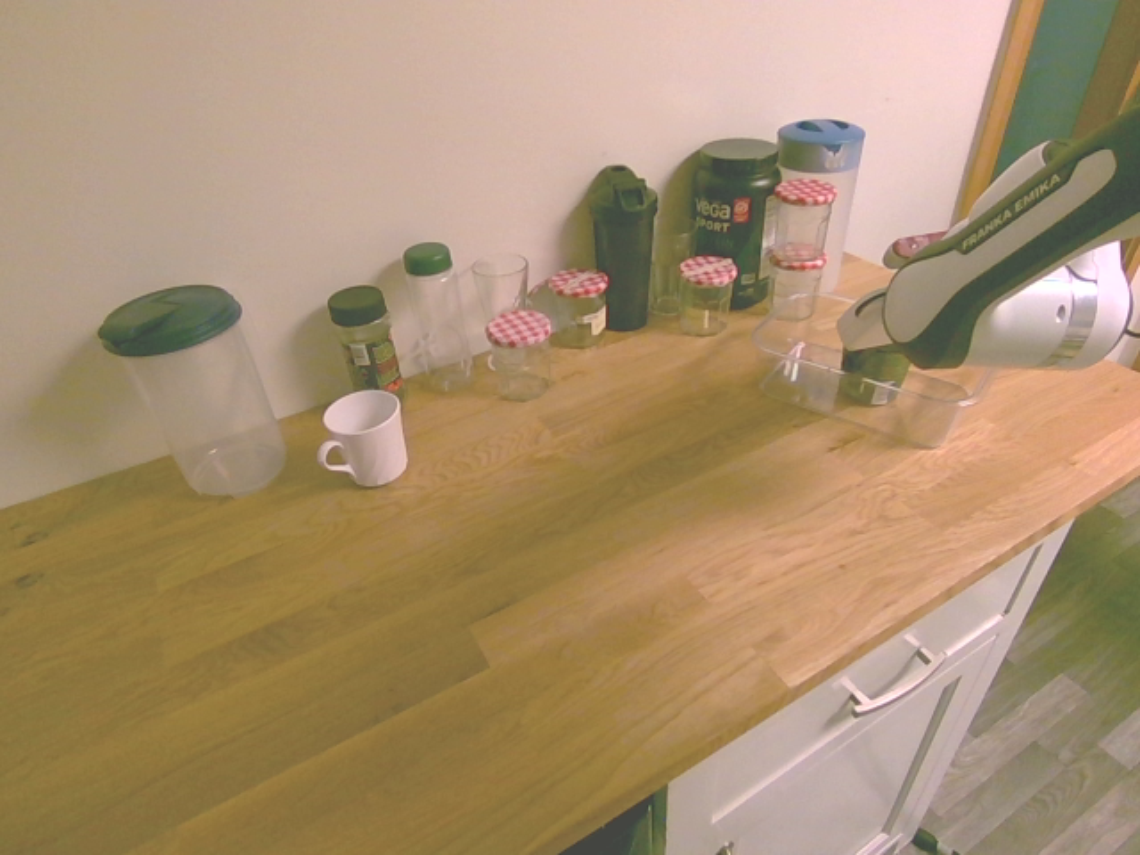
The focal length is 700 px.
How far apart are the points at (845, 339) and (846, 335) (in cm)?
0.5
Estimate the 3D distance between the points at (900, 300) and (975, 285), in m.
0.071
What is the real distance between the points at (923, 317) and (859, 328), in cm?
17.1
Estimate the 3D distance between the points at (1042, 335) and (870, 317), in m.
0.180
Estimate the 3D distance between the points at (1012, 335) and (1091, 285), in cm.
6.7
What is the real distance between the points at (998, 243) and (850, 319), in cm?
24.2
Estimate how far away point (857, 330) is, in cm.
71.4
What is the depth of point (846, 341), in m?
0.733
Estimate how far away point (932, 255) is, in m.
0.544
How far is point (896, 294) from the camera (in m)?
0.573
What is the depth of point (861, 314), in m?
0.699
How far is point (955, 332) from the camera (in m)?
0.524
